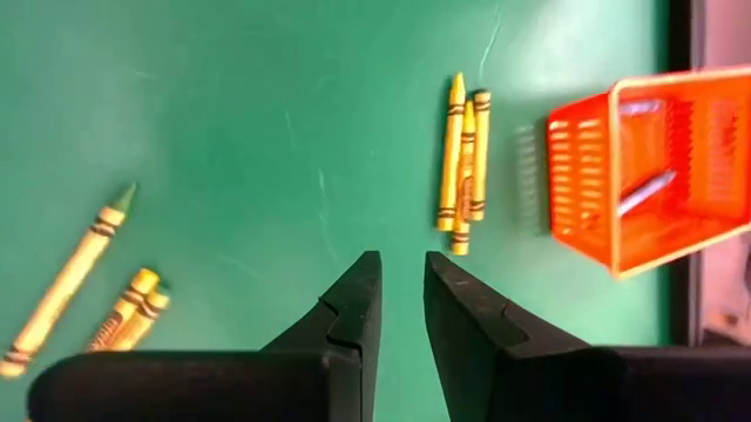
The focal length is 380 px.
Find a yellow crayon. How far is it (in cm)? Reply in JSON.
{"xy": [447, 205], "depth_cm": 22.8}
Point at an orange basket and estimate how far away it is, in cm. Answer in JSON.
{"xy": [658, 129], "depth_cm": 30.1}
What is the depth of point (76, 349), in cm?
16.6
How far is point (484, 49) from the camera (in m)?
0.232
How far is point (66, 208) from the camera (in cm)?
15.9
